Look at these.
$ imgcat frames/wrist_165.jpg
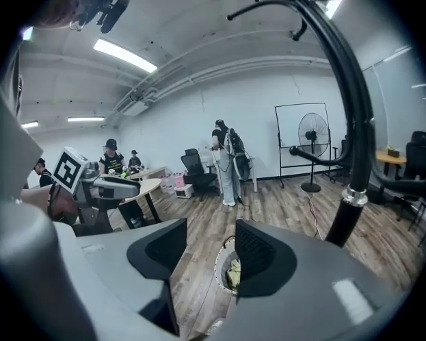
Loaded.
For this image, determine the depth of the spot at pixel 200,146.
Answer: Roughly 2.61m from the viewpoint.
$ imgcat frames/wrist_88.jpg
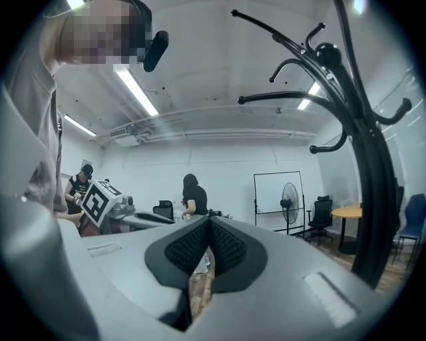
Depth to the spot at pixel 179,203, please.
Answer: Estimated at 2.31m.
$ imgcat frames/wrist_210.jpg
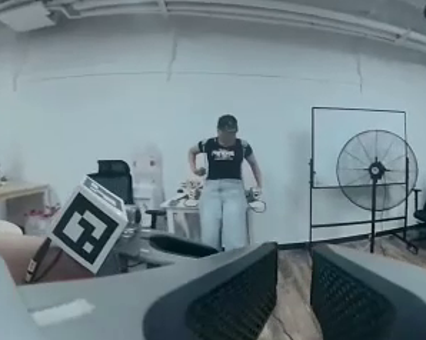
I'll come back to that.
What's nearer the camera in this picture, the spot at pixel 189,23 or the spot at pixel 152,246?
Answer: The spot at pixel 152,246 is closer to the camera.
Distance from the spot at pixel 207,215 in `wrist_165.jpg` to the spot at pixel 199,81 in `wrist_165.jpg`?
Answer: Roughly 2.85m.
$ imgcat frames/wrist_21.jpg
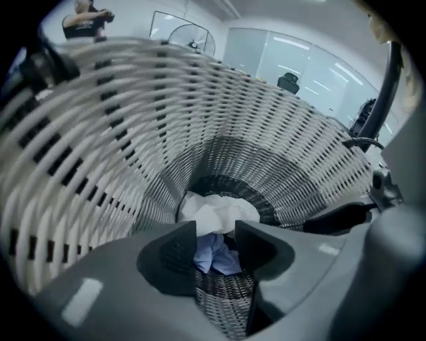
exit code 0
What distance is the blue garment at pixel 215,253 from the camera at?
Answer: About 0.25m.
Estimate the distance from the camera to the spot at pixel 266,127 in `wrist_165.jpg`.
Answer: Around 2.15m.
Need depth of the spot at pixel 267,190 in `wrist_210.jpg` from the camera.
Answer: The camera is 2.45m from the spot at pixel 267,190 in `wrist_210.jpg`.
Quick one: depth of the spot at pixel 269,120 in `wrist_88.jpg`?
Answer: It's about 2.61m away.
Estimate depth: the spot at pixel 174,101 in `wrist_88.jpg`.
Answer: 2.34m or so.
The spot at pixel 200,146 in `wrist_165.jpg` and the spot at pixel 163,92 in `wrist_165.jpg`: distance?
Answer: Around 1.70m, point to point.
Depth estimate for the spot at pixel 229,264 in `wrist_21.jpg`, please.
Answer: Approximately 0.24m.
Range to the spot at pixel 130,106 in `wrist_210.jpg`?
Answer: Its depth is about 2.59m.
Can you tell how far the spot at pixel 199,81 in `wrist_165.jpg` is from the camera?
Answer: 1.95m, roughly.
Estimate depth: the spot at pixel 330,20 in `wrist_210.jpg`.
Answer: Looks like 1.75m.
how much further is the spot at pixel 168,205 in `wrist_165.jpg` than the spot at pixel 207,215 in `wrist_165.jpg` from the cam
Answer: The spot at pixel 168,205 in `wrist_165.jpg` sits 0.59m further back.
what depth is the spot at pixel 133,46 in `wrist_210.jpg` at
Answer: About 2.54m.
